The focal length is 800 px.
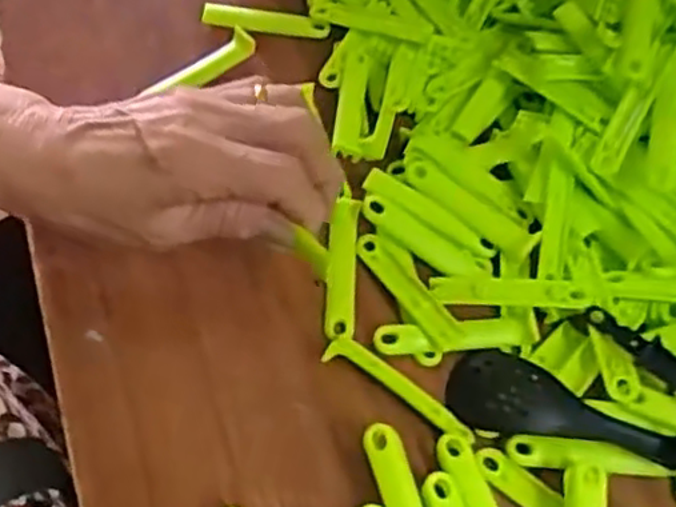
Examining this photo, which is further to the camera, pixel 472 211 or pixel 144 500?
pixel 472 211

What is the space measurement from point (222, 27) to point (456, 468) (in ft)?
0.974

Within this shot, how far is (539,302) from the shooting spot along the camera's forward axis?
15.24 inches

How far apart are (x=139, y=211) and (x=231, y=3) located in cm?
21.1

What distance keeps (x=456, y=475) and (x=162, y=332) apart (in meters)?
0.151

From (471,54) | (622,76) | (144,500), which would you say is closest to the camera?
(144,500)

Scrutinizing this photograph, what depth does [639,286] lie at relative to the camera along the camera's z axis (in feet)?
1.284

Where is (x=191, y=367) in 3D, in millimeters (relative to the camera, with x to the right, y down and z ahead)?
(-69, 53, 375)

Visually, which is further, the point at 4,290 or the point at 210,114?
the point at 4,290

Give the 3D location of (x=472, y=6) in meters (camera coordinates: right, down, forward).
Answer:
(0.081, -0.150, 0.489)

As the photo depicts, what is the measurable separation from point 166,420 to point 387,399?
10.0cm

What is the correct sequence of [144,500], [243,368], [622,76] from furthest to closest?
[622,76], [243,368], [144,500]

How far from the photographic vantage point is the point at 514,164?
432 millimetres

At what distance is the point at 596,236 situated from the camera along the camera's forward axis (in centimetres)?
41.3

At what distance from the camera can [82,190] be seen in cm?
33.4

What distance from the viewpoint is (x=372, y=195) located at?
41.0 cm

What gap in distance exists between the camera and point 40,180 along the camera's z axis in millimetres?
336

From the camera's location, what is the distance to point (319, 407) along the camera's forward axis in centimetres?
36.4

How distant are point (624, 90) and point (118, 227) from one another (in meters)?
0.262

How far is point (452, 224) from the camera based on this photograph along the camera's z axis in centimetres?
41.2

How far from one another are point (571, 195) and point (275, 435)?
19.6 centimetres

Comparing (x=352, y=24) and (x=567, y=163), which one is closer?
(x=567, y=163)

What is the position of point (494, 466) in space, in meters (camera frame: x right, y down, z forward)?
(0.068, 0.093, 0.356)
